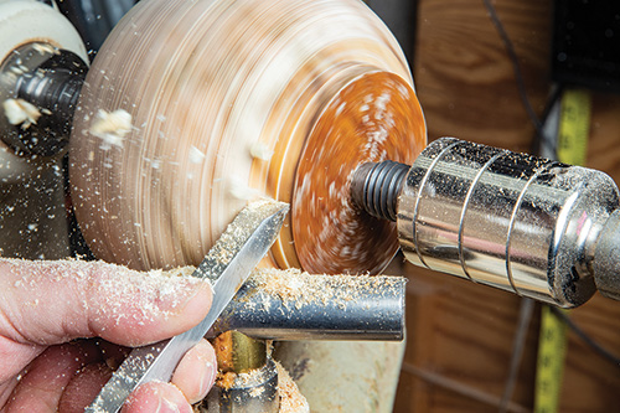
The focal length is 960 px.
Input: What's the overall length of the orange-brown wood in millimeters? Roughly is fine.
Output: 88
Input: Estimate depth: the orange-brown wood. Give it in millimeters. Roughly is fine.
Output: 397
